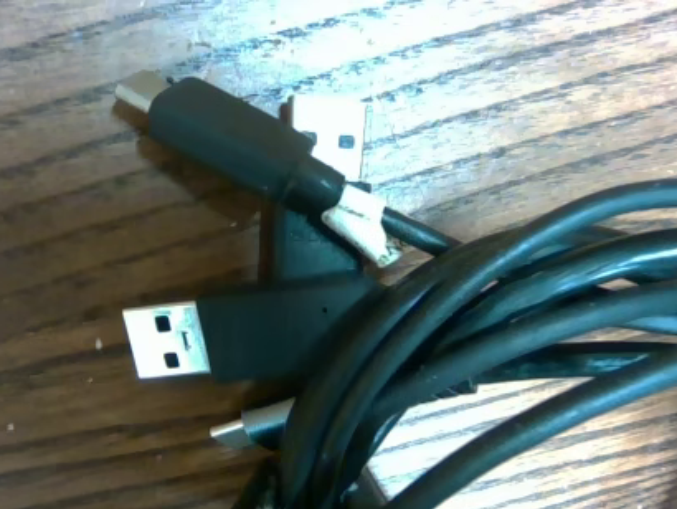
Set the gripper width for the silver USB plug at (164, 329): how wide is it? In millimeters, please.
11
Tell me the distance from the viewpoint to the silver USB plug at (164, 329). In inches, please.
3
